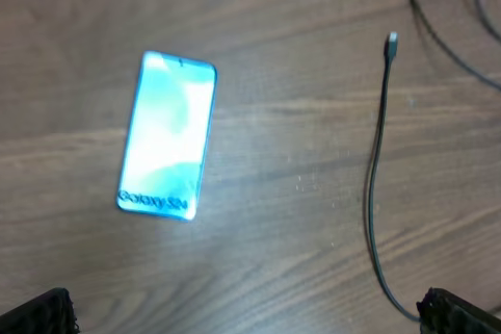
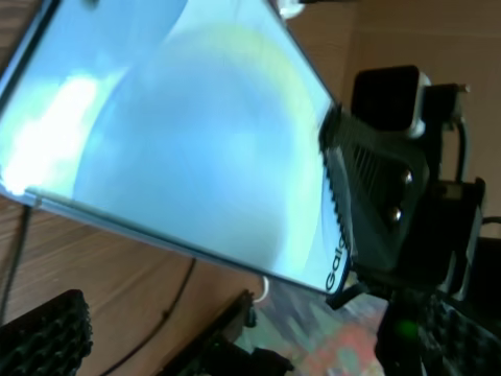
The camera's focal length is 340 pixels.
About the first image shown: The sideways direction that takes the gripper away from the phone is right.
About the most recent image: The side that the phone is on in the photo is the left.
